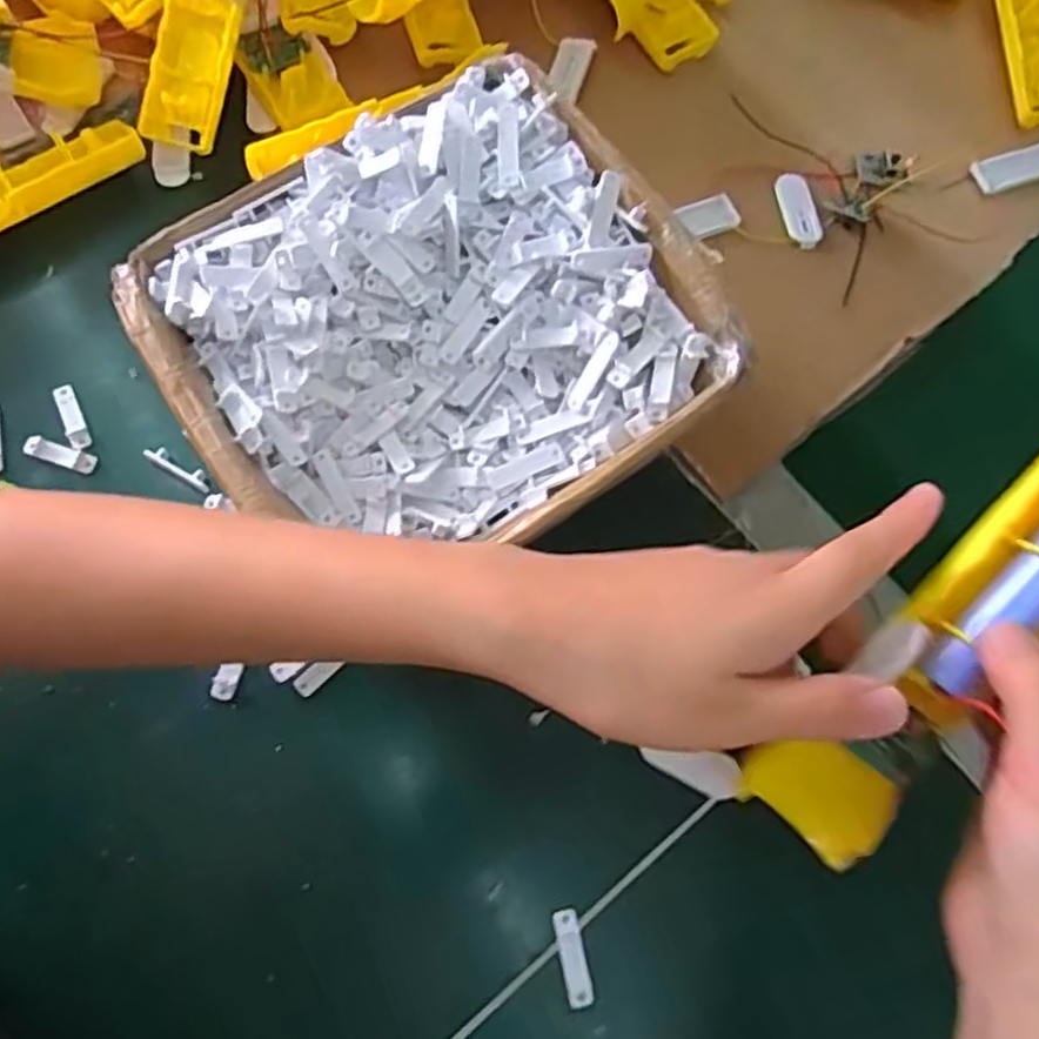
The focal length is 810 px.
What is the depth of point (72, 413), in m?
0.420
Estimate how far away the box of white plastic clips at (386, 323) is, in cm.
38.9
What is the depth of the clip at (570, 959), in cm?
34.8
